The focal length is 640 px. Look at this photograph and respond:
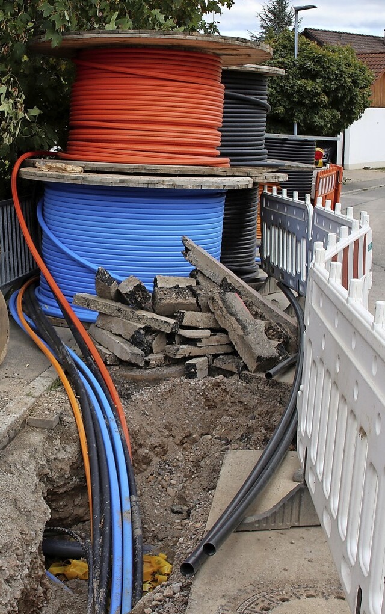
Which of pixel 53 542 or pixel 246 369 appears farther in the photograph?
pixel 246 369

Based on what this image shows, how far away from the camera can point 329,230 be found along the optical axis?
5.66 meters

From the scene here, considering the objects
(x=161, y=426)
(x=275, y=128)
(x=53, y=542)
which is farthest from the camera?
(x=275, y=128)

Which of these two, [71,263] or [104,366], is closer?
[104,366]

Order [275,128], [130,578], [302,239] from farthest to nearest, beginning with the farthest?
[275,128] → [302,239] → [130,578]

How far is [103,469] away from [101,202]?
9.66 ft

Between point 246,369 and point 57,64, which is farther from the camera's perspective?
point 57,64

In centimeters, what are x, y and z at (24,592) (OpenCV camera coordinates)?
(-97, 165, 373)

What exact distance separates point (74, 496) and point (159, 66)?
402 cm

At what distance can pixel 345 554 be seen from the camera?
7.47 ft

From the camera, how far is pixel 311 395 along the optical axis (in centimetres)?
308

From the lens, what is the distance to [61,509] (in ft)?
15.7

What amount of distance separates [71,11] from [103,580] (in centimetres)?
531

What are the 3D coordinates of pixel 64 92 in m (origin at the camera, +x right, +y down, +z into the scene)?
(-1.61, -2.70, 8.14)

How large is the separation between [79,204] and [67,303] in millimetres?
1109

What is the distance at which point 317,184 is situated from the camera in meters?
10.8

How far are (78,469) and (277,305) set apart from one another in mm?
3321

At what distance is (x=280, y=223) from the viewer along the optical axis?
23.8ft

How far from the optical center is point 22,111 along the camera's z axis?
6.64 meters

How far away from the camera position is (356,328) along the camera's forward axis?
6.91 feet

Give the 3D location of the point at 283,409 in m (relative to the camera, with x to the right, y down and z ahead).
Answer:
(0.75, 0.85, 5.31)

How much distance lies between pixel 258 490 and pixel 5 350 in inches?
112

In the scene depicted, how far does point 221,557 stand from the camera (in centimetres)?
326
